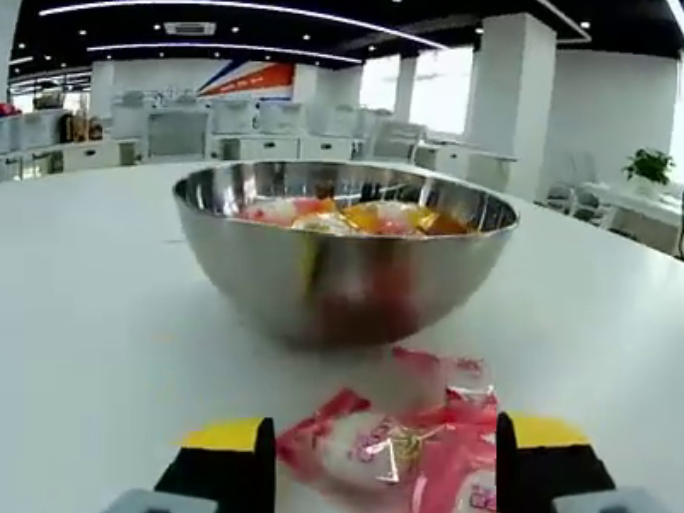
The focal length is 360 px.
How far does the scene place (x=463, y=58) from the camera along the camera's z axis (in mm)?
4743

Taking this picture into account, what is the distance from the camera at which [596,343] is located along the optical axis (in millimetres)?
216

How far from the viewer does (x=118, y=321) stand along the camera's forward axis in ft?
0.679

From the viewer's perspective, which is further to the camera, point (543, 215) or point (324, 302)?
point (543, 215)

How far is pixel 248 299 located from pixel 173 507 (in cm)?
10.3

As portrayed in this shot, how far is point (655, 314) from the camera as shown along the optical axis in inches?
9.96

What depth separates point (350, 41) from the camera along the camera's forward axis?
18.602 feet

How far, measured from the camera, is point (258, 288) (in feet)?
0.473

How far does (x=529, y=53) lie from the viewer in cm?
329.5

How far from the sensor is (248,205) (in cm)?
25.3

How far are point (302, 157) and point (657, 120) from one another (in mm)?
4247

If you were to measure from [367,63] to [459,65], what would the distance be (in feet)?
5.608

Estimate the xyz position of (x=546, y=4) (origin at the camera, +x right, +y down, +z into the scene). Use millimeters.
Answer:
(2163, -2810, 2756)

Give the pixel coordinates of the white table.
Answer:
[33,394]

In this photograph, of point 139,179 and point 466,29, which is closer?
point 139,179

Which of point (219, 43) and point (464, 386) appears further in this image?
point (219, 43)

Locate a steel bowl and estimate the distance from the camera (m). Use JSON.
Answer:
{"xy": [340, 258], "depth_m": 0.125}

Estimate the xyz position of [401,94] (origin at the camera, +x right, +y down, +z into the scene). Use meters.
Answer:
(0.958, -2.741, 5.593)

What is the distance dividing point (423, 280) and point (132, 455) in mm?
146
